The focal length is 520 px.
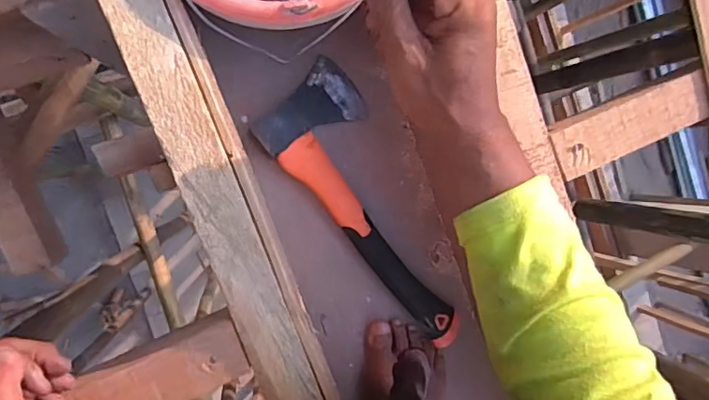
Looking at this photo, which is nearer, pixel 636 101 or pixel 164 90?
pixel 164 90

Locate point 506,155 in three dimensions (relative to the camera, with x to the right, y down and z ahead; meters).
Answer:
(0.098, -0.029, 0.336)

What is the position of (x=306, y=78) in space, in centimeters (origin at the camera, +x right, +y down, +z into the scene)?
(-5.6, -14.1, 60.7)

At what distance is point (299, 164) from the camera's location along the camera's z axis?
1.939 ft

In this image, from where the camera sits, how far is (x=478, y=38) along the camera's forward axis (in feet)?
0.97

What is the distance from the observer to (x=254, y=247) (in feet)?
1.41

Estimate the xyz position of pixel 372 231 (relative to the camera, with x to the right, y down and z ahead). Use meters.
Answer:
(0.022, 0.037, 0.620)

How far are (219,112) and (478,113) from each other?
214 millimetres

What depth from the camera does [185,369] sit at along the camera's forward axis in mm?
424

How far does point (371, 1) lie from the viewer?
317 millimetres

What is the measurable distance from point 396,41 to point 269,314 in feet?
0.80

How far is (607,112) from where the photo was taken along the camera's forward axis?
0.48 meters

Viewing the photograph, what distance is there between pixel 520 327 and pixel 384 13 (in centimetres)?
21.3

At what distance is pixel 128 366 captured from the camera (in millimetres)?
419

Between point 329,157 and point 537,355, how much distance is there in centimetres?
35.6

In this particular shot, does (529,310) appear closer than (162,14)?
Yes

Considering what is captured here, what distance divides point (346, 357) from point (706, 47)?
49.3 centimetres

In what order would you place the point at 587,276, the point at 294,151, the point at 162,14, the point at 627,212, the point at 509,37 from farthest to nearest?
the point at 627,212 > the point at 294,151 > the point at 509,37 > the point at 162,14 > the point at 587,276

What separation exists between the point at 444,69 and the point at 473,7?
0.121 ft

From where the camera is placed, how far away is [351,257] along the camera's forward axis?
61.8 centimetres

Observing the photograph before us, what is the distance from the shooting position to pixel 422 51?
305 millimetres

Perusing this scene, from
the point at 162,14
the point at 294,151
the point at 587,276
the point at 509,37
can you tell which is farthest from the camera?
the point at 294,151
